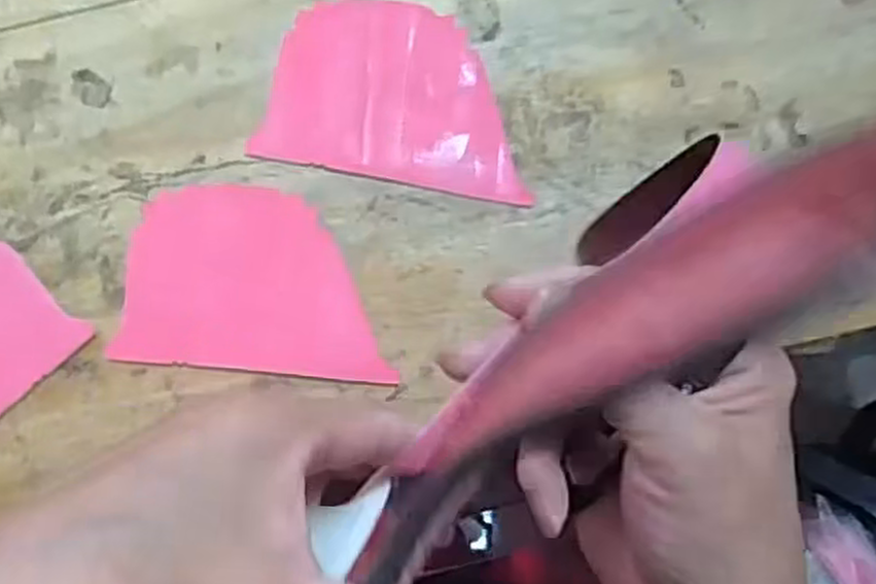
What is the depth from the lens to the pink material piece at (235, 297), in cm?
38.8
